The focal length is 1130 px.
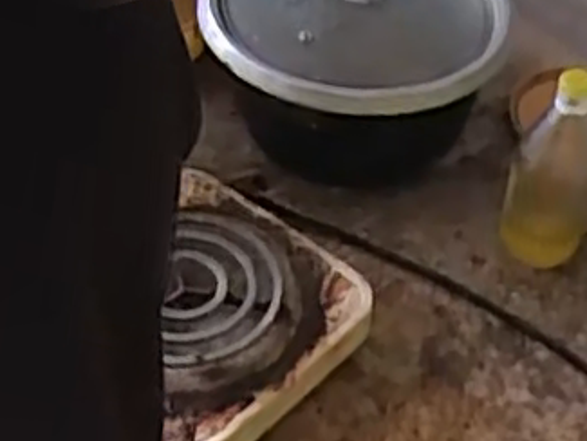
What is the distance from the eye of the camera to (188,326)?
2.490 feet

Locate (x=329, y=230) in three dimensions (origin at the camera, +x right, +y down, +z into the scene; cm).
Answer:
(2.9, 0.8, 89.9)

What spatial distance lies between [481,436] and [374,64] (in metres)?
0.296

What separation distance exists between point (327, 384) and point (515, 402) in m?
0.136

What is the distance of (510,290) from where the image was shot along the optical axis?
0.872 m

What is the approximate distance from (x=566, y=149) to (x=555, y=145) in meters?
0.014

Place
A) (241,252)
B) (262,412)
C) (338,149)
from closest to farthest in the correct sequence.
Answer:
(262,412) → (241,252) → (338,149)

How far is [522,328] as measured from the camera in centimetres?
84.3

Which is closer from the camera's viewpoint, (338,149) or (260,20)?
(260,20)

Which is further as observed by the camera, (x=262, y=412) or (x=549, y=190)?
(x=549, y=190)

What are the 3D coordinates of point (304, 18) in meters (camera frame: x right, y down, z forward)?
(0.009, -0.158, 0.881)

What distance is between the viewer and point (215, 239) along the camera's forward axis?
81.0 centimetres

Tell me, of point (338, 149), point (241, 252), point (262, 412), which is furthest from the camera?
point (338, 149)

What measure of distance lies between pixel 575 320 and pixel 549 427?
0.327ft

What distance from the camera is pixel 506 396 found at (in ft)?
2.638

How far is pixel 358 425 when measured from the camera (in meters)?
0.781

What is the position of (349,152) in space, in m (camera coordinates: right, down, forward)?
(0.049, -0.059, 0.979)

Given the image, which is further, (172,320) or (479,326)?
(479,326)

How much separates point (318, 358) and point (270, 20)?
0.921ft

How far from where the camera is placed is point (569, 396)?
0.806m

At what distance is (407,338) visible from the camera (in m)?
0.845

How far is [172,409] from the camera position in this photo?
28.48 inches

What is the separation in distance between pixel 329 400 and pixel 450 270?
16.5 centimetres
